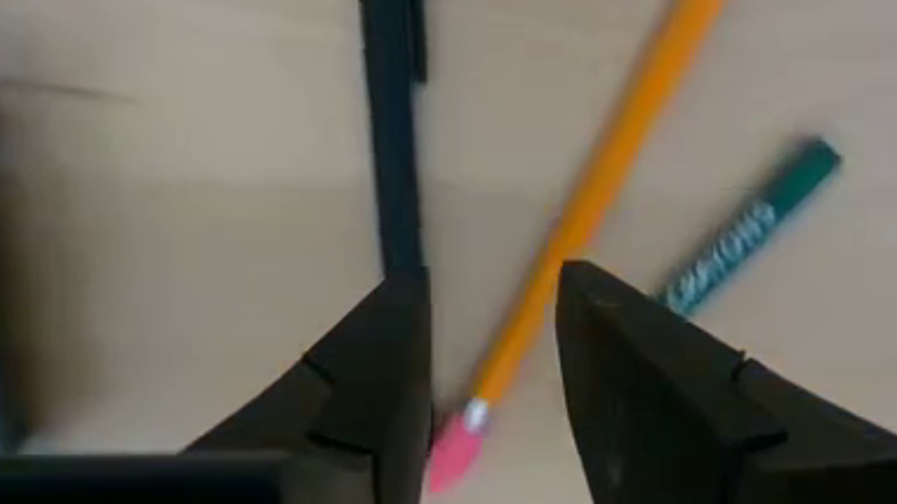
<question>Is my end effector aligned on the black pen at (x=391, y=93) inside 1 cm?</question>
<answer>no</answer>
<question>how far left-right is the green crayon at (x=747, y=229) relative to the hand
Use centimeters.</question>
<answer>6.5 cm to the right</answer>
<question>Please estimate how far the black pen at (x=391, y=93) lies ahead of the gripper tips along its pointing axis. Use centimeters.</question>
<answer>6.8 cm</answer>
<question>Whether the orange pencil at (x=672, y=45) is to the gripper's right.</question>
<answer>yes</answer>
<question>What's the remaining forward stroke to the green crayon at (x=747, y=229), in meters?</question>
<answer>0.063 m</answer>
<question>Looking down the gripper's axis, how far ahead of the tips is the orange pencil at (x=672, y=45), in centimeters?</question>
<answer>6.5 cm</answer>
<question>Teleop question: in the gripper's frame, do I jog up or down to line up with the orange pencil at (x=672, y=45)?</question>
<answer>up</answer>
